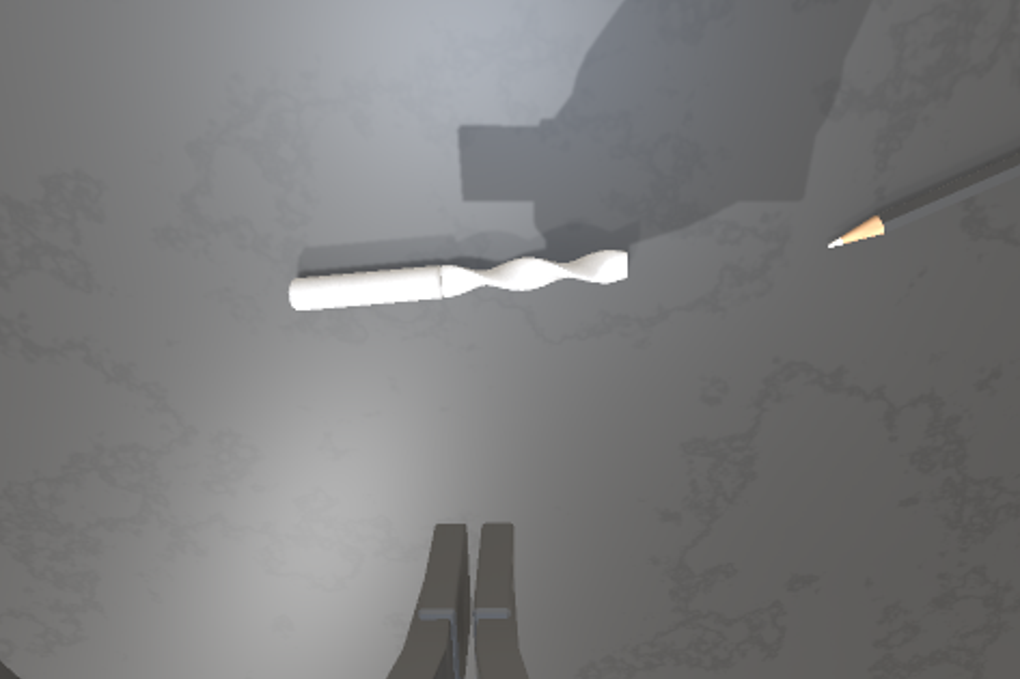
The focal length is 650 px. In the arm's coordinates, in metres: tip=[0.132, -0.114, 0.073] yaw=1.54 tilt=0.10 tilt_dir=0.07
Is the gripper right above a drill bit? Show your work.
Drill bit: at (449, 281)
Spot straight below the gripper: (498, 286)
Gap right in the picture ≈ -0.016 m
Gap up in the picture ≈ 0.001 m
Picture right, in the arm's axes = (cos(yaw), sin(yaw)) = (cos(1.54), sin(1.54)) = (0.031, 1.000)
Picture up, in the arm's axes = (-sin(yaw), cos(yaw)) = (-1.000, 0.031)
Move = gap right * picture right + gap up * picture up = -0.016 * (0.031, 1.000) + 0.001 * (-1.000, 0.031) = (-0.001, -0.016) m
New position = tip + move = (0.132, -0.114) + (-0.001, -0.016) = (0.131, -0.130) m
Length of the move = sqrt((-0.001)^2 + (-0.016)^2) = 0.016 m
Lined up (within 0.02 m)? 0.016 < 0.02, so yes
